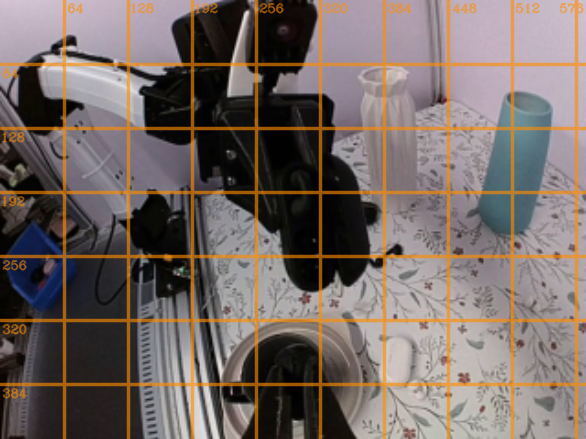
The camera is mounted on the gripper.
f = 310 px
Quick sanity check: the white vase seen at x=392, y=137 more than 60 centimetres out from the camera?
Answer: no
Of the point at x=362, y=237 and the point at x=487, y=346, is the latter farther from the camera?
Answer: yes
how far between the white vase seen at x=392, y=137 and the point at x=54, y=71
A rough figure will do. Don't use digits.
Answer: forty-five centimetres
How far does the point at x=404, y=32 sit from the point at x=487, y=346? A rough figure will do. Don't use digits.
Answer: seventy centimetres
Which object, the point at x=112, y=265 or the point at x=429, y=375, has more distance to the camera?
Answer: the point at x=112, y=265
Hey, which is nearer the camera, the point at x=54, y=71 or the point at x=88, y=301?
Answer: the point at x=54, y=71
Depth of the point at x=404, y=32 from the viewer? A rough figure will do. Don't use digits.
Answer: sixty-five centimetres
